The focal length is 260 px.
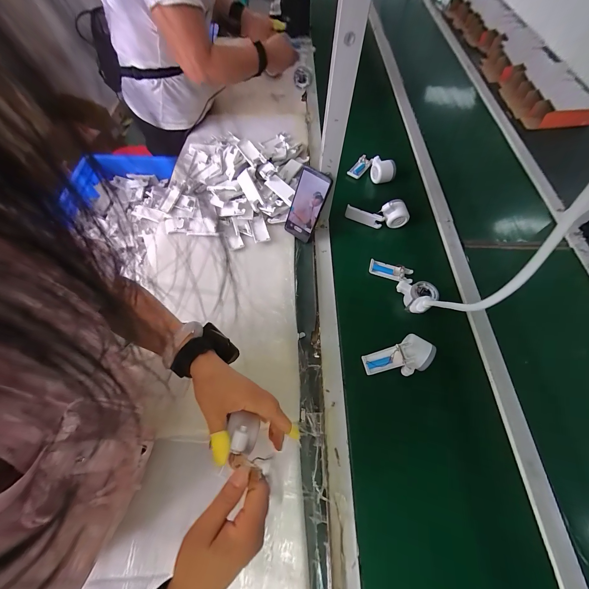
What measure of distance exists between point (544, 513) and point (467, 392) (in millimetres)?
312

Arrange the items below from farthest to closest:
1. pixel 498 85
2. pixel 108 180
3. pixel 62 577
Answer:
pixel 498 85 → pixel 108 180 → pixel 62 577

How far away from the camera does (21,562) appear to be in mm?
184

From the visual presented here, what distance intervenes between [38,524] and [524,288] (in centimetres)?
93.1

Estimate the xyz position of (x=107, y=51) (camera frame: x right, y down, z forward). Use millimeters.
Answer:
(-522, -675, 711)

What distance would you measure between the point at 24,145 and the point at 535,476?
1.389m

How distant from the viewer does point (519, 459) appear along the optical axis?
0.466m

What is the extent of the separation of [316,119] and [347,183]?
1.099 ft

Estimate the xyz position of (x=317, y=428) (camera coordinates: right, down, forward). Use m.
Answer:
(0.042, 0.249, 0.473)

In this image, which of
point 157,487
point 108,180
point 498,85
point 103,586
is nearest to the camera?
point 103,586

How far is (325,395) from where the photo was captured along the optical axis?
50.0 cm

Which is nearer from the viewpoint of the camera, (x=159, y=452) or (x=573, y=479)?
(x=159, y=452)

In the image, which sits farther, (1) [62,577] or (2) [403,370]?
(2) [403,370]

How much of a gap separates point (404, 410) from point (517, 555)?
343 millimetres

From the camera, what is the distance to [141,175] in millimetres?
891

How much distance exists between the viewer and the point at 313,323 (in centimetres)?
55.8

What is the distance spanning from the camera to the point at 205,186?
0.675 metres

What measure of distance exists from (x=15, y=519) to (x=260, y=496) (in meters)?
0.187

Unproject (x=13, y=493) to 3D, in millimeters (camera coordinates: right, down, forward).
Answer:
(-202, 143, 184)

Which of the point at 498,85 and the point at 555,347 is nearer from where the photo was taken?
the point at 555,347

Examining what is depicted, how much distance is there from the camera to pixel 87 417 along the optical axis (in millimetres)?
240

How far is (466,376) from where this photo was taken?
2.355 feet

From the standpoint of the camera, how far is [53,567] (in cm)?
20.0
